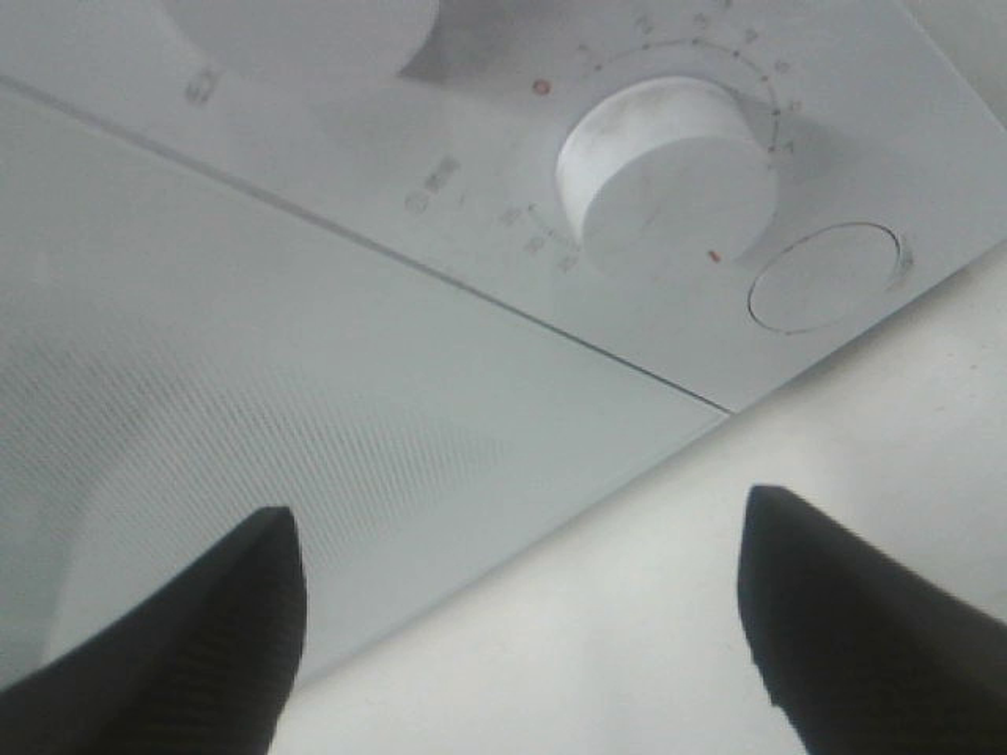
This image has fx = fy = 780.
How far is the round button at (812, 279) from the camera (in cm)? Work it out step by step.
Actual span ≈ 3.4 cm
Edges: (750, 295), (900, 259)
Span in pixels = √((900 − 750)² + (295 − 259)²) = 154 px
Depth = focal length × actual span ÷ span in pixels = 780 × 3.4 ÷ 154 = 17.2 cm
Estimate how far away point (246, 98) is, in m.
0.126
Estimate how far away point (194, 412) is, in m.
0.181
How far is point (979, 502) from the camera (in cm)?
18.6
